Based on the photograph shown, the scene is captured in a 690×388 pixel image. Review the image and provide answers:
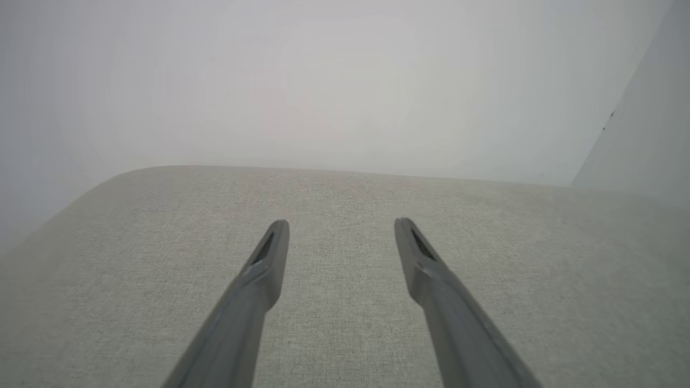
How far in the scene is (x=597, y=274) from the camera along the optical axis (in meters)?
0.270

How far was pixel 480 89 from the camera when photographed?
0.571m

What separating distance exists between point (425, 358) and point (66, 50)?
73.4cm

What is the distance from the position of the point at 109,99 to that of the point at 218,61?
0.791 feet

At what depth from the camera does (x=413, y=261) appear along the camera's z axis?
0.083 m

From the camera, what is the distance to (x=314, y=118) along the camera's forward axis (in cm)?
57.6

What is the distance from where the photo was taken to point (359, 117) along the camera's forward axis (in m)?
0.582

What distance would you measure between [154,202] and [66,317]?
0.546 feet

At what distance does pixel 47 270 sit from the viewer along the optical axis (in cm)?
23.9

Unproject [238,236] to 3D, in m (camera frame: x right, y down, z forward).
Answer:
(-0.112, 0.055, 0.283)

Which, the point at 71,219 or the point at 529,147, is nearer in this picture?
the point at 71,219

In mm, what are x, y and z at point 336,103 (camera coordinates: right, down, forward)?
(-18, -171, 563)

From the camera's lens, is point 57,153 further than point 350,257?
Yes

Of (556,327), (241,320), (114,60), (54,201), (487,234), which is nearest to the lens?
(241,320)

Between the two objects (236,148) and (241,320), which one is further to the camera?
(236,148)

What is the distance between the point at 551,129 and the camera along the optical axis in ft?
2.083

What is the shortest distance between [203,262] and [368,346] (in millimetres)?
166

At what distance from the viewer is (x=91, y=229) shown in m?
0.293

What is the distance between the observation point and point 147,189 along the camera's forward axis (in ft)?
1.215

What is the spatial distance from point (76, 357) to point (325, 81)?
511 mm

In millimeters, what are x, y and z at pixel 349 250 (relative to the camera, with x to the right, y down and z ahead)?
(5, 66, 273)

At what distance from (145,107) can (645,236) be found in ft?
2.840

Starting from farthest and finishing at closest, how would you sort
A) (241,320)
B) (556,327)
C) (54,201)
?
1. (54,201)
2. (556,327)
3. (241,320)
